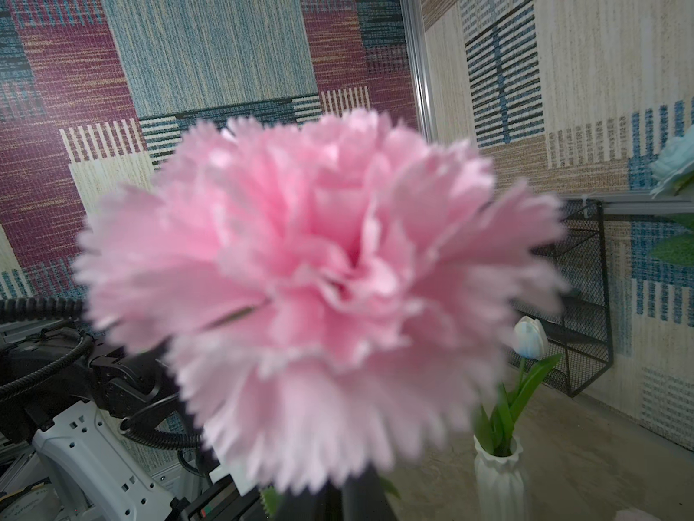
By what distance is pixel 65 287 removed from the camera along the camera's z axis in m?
0.57

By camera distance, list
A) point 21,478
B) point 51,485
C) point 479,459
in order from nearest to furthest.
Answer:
1. point 479,459
2. point 51,485
3. point 21,478

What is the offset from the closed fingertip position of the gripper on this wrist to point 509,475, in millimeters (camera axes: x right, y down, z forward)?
(193, 183, 255)

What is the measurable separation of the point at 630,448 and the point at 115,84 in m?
1.12

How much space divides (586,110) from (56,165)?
37.96 inches

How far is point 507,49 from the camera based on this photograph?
23.24 inches

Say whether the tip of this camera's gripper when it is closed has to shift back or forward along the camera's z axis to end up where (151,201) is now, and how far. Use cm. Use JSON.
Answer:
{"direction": "back", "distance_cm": 4.2}

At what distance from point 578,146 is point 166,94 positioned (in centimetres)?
79.8

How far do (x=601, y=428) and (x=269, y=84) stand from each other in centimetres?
93.4

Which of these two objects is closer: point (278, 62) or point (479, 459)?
point (479, 459)

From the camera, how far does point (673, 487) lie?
0.46 metres

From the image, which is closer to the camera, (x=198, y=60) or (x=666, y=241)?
(x=666, y=241)

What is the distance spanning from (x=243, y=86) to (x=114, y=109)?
0.851ft

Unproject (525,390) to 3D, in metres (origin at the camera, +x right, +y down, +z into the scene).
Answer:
(0.212, 0.144, 0.359)

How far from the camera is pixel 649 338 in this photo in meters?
0.53

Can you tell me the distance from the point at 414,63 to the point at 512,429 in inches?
31.81

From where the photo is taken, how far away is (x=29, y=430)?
1.187ft

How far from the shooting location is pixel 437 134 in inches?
32.40

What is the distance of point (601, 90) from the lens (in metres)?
0.48

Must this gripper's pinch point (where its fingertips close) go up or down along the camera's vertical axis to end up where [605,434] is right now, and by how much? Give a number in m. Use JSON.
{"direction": "down", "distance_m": 0.241}

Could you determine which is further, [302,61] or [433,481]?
[302,61]

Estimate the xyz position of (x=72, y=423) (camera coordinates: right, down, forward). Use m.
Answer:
(-0.369, 0.204, 0.377)

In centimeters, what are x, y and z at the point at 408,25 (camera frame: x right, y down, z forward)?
(16.2, -57.6, 77.3)

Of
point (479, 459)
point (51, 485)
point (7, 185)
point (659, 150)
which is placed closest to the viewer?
point (479, 459)

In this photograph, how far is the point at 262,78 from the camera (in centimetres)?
65.6

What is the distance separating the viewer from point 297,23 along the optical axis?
0.67 meters

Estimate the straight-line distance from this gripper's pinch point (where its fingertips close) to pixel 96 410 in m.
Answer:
0.48
